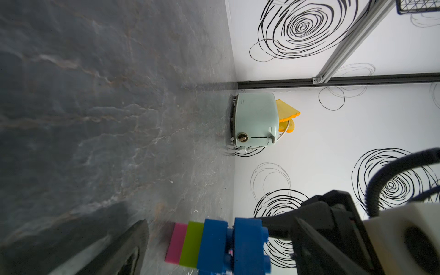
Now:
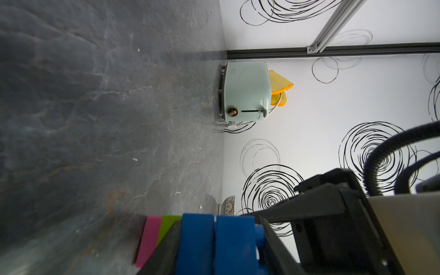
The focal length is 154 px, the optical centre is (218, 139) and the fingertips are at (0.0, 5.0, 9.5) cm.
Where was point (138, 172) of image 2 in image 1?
[172, 191]
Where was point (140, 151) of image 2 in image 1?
[174, 176]
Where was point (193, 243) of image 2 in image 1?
[214, 242]
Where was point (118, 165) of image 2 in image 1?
[162, 186]
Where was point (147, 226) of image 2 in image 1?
[175, 232]
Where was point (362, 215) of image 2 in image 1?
[352, 235]
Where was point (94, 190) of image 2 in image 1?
[150, 202]
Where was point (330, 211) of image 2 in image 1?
[320, 226]
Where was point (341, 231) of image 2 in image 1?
[331, 247]
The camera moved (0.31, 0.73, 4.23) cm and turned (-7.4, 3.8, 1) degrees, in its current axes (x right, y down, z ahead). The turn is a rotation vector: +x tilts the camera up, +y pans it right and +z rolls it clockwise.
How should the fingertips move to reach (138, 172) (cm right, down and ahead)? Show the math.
In image 1: (172, 191)
Lens distortion: small
Without the rotation = (172, 191) rotated by (7.4, -3.8, -1) degrees = (163, 171)
Disparity in x = 163 - 138 = 25 px
Pixels from centre = 163 - 218 = -55 px
Depth = (focal length * move right - pixels from centre * move ahead) / disparity = (154 * 0.31 - (-55) * 4.23) / 25 = (47.74 - (-232.65)) / 25 = 280.39 / 25 = 11.2 cm
Right of the camera = (x - centre x) * depth / focal length = (138 - 218) * 11.2 / 154 = -5.8 cm
Down from the camera = (y - centre y) * depth / focal length = (172 - 139) * 11.2 / 154 = 2.4 cm
From the fingertips = (right, down, depth) - fingertips = (-5.8, 2.4, 11.2) - (0.0, 5.0, 9.5) = (-5.8, -2.6, 1.7) cm
If I closed now, would that point be between the fingertips? no
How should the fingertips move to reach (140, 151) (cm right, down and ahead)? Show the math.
In image 1: (174, 176)
Lens distortion: small
Without the rotation = (174, 176) rotated by (7.4, -3.8, -1) degrees = (164, 157)
Disparity in x = 164 - 140 = 24 px
Pixels from centre = 164 - 218 = -54 px
Depth = (focal length * move right - pixels from centre * move ahead) / disparity = (154 * 0.31 - (-54) * 4.23) / 24 = (47.74 - (-228.42)) / 24 = 276.16 / 24 = 11.5 cm
Right of the camera = (x - centre x) * depth / focal length = (140 - 218) * 11.5 / 154 = -5.8 cm
Down from the camera = (y - centre y) * depth / focal length = (151 - 139) * 11.5 / 154 = 0.9 cm
From the fingertips = (right, down, depth) - fingertips = (-5.8, 0.9, 11.5) - (0.0, 5.0, 9.5) = (-5.8, -4.1, 2.0) cm
If I closed now, would that point be between the fingertips? no
